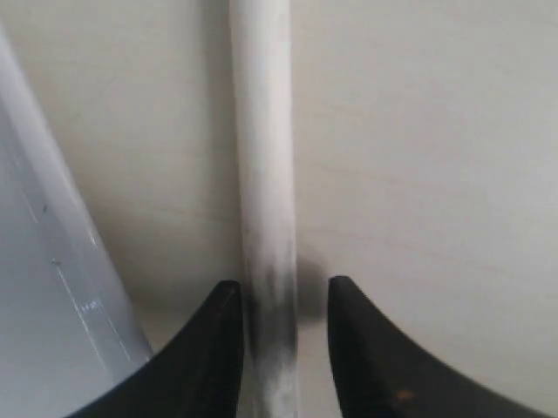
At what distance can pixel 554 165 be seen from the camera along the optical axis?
121 mm

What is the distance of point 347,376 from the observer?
0.314 feet

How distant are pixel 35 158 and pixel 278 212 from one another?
64 mm

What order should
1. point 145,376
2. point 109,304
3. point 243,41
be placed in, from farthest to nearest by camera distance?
point 109,304
point 243,41
point 145,376

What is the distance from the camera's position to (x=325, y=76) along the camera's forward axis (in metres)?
0.113

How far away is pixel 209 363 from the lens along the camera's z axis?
7.9 centimetres

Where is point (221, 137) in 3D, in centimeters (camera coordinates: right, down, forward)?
(-1.5, -1.5, 11.6)

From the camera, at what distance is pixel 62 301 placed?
0.126 metres

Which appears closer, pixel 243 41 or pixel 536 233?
pixel 243 41

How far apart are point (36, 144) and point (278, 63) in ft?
0.215

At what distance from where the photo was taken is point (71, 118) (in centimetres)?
11.3

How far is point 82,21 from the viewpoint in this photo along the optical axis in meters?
0.107

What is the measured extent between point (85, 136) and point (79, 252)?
0.032 metres

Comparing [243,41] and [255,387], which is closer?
[243,41]

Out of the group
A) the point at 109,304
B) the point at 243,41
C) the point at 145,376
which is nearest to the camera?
the point at 145,376

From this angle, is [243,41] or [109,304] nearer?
[243,41]

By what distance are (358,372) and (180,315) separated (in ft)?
0.210

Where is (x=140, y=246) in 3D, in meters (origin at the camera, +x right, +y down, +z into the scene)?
(-0.039, 0.016, 0.124)

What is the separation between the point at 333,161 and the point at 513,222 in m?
0.056

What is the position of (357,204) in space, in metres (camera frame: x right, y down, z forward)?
(0.023, 0.003, 0.122)

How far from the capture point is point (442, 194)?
0.401 feet

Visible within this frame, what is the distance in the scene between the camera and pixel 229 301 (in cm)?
10.2
